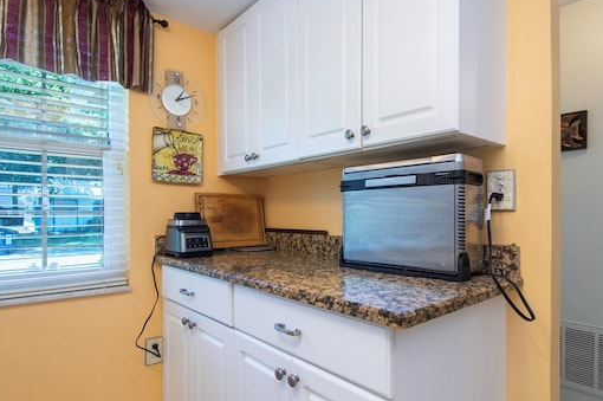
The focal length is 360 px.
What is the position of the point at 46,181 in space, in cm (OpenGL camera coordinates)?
(-112, 8, -163)

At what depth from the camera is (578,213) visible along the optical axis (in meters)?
2.02

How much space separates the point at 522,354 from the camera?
1.15 m

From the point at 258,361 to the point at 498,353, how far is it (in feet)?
2.52

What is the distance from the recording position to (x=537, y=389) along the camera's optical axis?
3.67 ft

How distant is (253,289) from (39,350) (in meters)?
1.11

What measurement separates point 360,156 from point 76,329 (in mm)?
1482

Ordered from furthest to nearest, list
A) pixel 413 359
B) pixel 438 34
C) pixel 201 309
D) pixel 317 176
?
pixel 317 176 → pixel 201 309 → pixel 438 34 → pixel 413 359

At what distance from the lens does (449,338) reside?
94cm

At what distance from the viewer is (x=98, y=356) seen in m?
1.73

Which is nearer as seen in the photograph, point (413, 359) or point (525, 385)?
point (413, 359)

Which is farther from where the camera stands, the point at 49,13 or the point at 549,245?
the point at 49,13

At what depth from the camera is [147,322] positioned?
1.87 m

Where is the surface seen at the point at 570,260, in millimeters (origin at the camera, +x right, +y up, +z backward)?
(1548, -346, -2049)

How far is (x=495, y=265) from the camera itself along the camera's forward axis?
1.21 meters

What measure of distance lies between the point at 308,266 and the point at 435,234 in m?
0.54

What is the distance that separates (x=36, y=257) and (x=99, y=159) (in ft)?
1.66

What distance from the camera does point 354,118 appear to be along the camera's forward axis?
130 centimetres

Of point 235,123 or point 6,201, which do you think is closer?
point 6,201

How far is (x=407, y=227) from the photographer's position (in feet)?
3.83

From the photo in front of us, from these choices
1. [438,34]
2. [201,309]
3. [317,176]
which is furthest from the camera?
[317,176]

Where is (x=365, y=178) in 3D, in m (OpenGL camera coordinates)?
(0.23, 0.08, -1.30)

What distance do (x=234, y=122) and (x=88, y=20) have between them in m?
0.78
